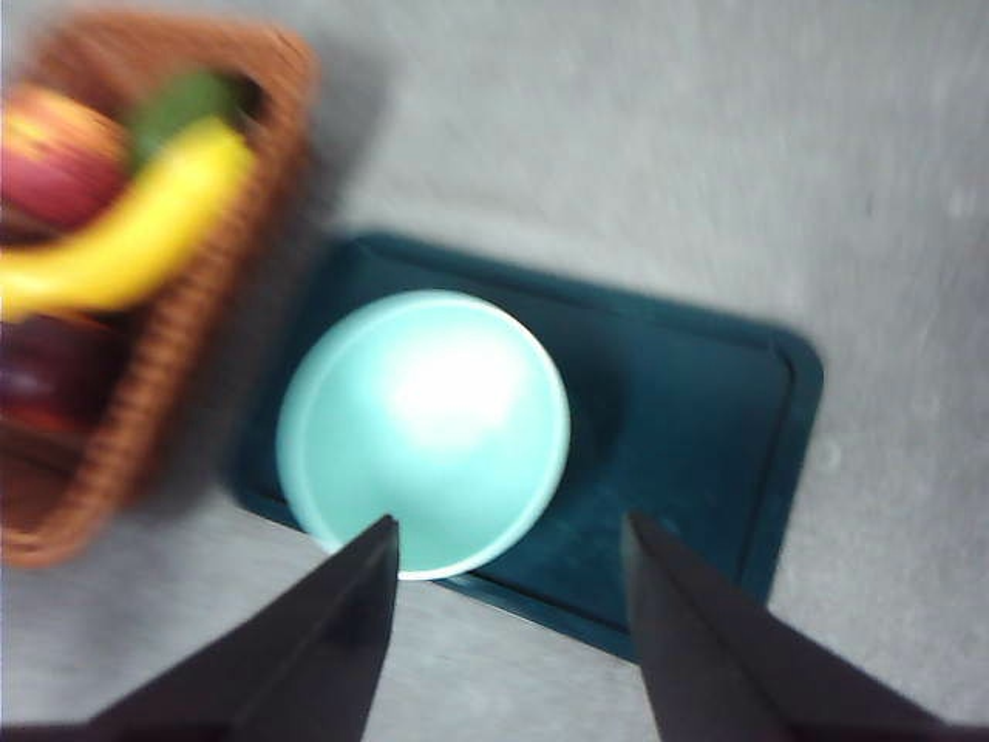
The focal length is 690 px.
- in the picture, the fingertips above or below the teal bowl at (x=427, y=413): below
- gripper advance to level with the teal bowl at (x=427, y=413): 20.8 cm
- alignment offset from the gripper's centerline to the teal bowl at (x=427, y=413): 4.0 cm left / 7.2 cm down
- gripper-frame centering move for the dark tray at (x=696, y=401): 8.8 cm right / 6.0 cm down
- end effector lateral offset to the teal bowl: 4.0 cm left
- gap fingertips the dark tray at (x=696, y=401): 22.1 cm
